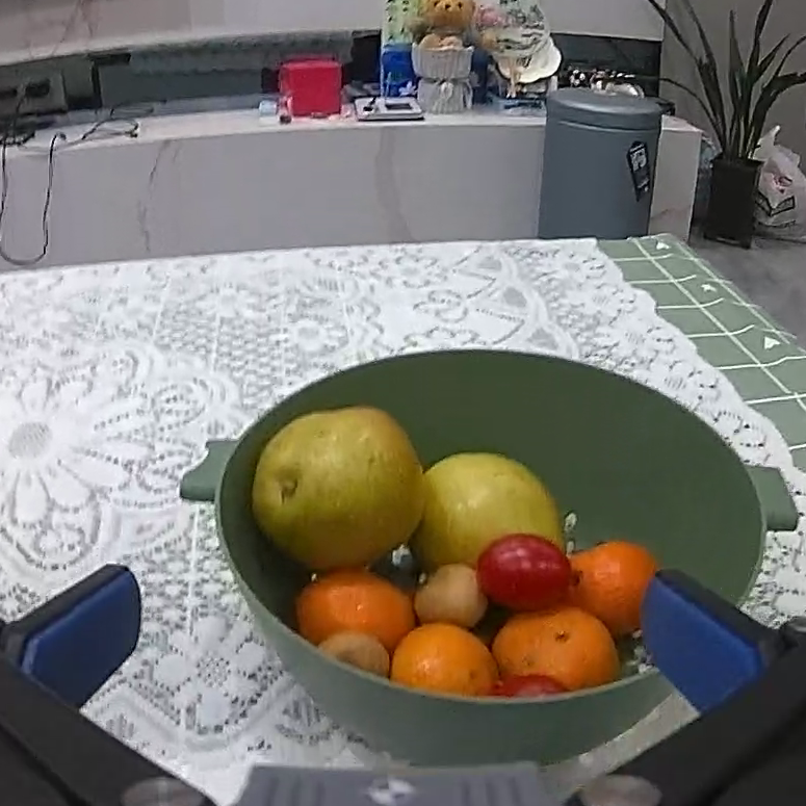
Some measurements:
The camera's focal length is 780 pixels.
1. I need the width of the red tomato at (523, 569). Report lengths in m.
Somewhere near 0.035 metres.
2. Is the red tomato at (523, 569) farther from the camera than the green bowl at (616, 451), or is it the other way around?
Probably the green bowl.
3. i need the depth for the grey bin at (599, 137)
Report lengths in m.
Roughly 1.467 metres from the viewpoint.
